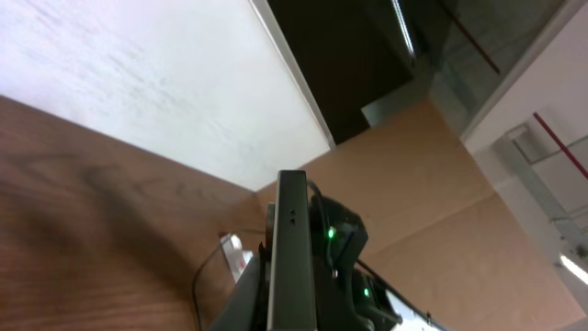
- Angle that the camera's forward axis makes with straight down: 83 deg
